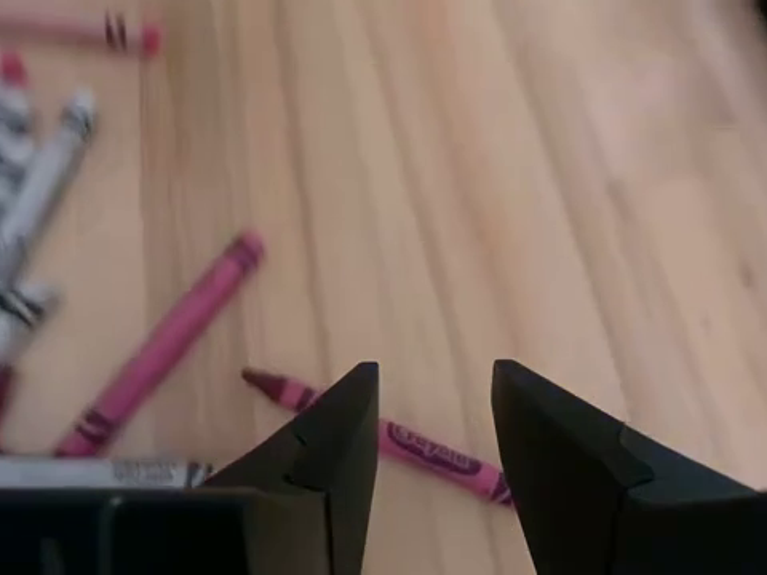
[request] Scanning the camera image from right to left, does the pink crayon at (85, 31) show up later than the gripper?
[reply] Yes.
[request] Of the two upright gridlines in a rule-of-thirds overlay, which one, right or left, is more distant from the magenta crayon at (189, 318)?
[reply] Right.
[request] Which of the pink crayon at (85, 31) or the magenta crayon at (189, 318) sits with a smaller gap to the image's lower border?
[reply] The magenta crayon.
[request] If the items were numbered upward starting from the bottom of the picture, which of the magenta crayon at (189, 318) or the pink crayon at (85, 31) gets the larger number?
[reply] The pink crayon.
